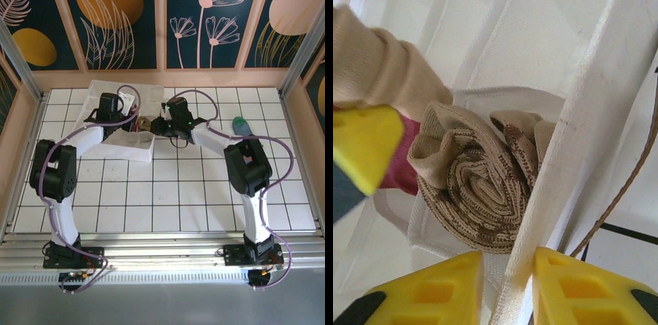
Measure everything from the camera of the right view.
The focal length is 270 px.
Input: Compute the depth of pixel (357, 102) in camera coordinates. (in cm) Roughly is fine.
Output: 11 cm
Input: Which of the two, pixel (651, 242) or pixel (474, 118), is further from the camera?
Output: Pixel (651, 242)
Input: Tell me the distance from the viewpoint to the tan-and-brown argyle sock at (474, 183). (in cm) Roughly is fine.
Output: 12 cm
